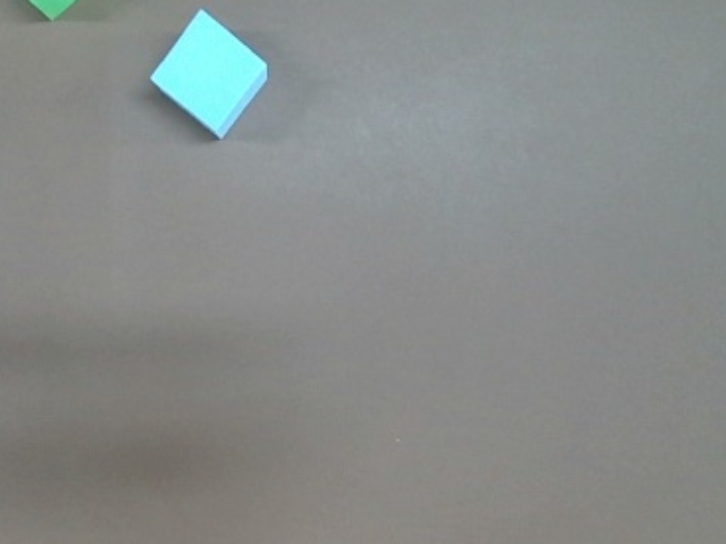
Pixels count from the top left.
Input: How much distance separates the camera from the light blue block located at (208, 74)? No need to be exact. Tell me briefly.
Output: It's roughly 54 centimetres from the lens.
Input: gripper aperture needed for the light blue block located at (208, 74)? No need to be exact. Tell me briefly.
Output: roughly 7 centimetres
